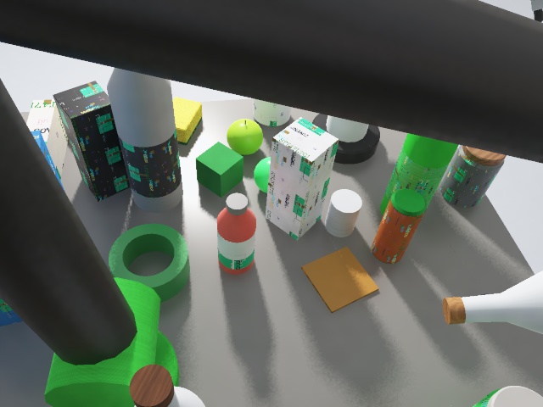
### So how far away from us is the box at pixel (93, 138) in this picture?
Depth: 0.729 m.

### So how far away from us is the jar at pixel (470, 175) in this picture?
Depth: 0.809 m.

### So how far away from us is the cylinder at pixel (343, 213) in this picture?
Depth: 0.760 m.

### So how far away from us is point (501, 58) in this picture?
Depth: 0.256 m.

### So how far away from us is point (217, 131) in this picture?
Depth: 0.961 m.

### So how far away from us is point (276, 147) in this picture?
Depth: 0.689 m.

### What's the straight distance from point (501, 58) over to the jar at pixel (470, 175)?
The distance is about 0.594 m.

